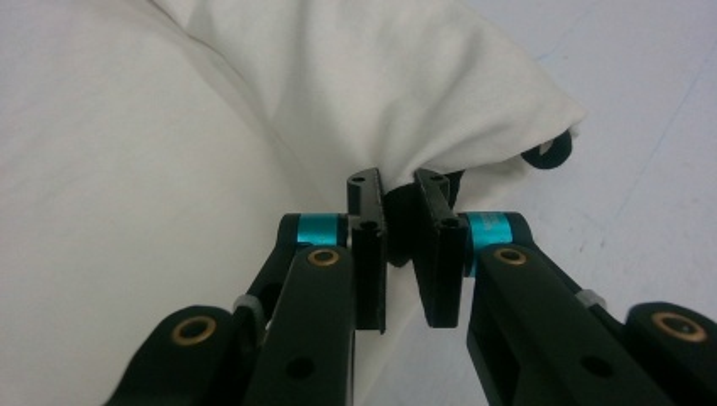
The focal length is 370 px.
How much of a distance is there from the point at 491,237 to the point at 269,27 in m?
0.140

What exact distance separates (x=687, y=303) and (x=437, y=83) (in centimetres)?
13.1

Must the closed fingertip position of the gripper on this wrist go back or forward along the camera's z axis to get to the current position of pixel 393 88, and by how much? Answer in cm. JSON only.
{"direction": "forward", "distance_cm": 3.0}

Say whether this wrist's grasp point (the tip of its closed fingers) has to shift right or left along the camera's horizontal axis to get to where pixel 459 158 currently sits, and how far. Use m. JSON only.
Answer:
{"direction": "right", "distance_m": 0.025}

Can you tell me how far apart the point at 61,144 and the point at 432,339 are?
6.94 inches

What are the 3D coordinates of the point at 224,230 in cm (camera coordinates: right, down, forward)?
(-5.3, 1.1, 14.6)

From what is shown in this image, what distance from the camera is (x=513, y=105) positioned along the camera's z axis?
12.4 centimetres

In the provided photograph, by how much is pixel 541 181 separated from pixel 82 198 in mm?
198

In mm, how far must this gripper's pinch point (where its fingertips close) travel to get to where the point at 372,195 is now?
21

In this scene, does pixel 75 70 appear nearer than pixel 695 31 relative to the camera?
Yes

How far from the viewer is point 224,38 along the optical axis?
178 millimetres

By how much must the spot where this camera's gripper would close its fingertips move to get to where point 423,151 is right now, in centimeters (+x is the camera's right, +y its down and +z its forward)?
(1.3, -2.3, 0.9)

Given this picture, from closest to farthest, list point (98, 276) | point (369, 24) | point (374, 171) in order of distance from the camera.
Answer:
point (374, 171), point (98, 276), point (369, 24)

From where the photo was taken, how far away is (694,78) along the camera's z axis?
0.672 ft

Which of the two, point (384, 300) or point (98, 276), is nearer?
point (384, 300)

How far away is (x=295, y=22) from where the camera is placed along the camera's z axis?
16.3 cm

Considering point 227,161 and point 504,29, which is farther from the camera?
point 504,29

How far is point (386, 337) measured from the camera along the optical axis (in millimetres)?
132

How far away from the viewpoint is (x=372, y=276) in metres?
0.081

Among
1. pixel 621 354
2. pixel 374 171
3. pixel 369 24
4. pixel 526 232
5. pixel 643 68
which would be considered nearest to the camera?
pixel 621 354

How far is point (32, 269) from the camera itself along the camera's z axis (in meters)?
0.134

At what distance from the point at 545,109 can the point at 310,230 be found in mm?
94

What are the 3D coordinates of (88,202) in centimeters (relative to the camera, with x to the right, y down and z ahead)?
(-10.9, 0.0, 14.8)

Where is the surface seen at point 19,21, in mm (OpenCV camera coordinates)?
(-179, -96, 195)

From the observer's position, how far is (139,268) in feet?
0.450

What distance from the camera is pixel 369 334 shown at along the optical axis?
132 millimetres
